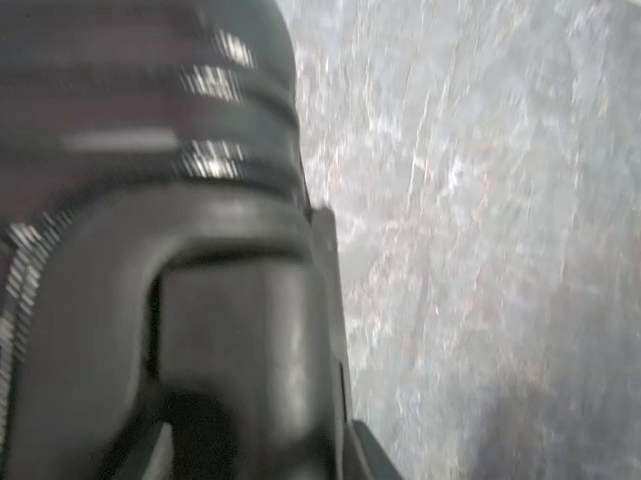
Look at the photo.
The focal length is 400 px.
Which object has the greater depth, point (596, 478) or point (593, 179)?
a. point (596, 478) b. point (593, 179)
b

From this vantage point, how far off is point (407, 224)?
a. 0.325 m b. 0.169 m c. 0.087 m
a

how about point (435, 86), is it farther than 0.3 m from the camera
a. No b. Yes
b

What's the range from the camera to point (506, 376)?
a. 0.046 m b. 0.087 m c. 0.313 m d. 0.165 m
c

